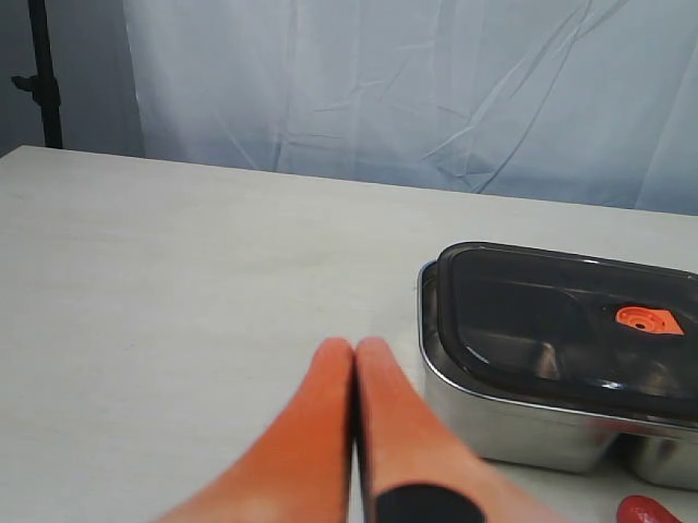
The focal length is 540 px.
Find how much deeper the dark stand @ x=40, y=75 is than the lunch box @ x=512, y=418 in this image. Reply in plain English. The difference in camera distance, the dark stand @ x=40, y=75 minus the lunch box @ x=512, y=418, is 15.6 inches.
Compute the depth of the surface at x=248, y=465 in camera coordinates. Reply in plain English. Along the camera's viewing axis, the surface at x=248, y=465 is 2.8 inches out.
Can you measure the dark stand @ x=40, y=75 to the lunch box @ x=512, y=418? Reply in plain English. The straight-line distance between the dark stand @ x=40, y=75 and the lunch box @ x=512, y=418 is 27.6 inches.
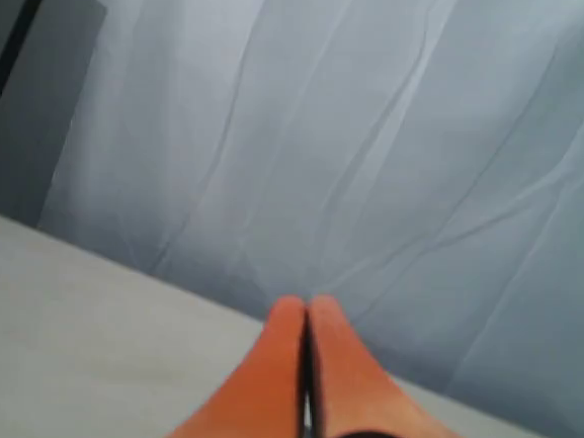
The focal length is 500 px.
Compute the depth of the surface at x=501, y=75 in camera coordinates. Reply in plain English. Along the camera's viewing axis, the surface at x=501, y=75 is 26.2 inches out.
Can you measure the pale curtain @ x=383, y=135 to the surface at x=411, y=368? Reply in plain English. The straight-line distance between the pale curtain @ x=383, y=135 and the surface at x=411, y=368 is 15.1 inches.
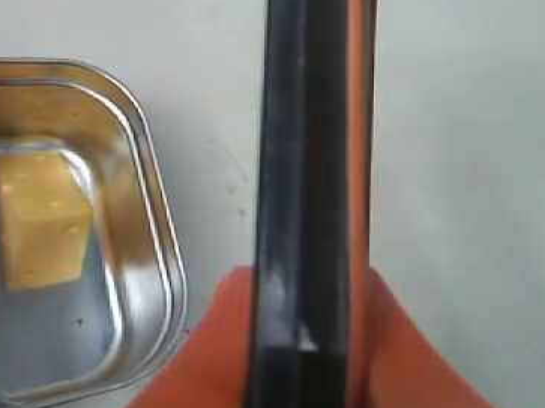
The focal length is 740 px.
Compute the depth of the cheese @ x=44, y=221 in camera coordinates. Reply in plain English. Along the camera's viewing axis, the cheese @ x=44, y=221 is 12.9 inches out.
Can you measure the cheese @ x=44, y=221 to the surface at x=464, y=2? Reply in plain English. The straight-line distance between the cheese @ x=44, y=221 and the surface at x=464, y=2 is 16.1 inches.
